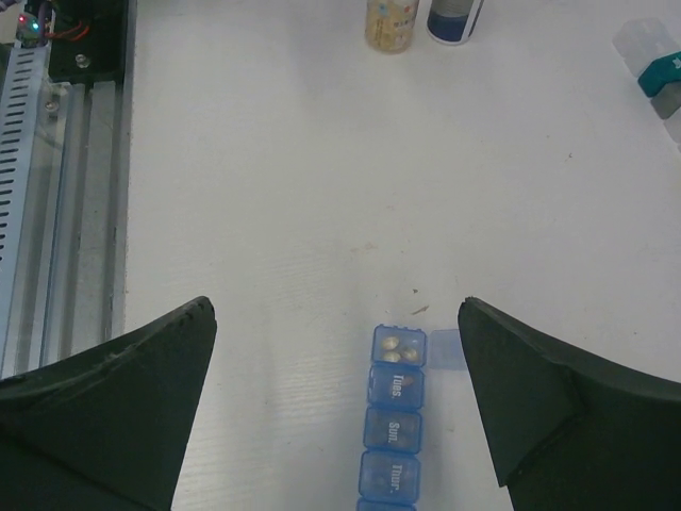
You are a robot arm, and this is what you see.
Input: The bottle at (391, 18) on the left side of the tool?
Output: No
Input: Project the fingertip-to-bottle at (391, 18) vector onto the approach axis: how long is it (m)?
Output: Roughly 0.358 metres
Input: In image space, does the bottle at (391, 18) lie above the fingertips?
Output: Yes
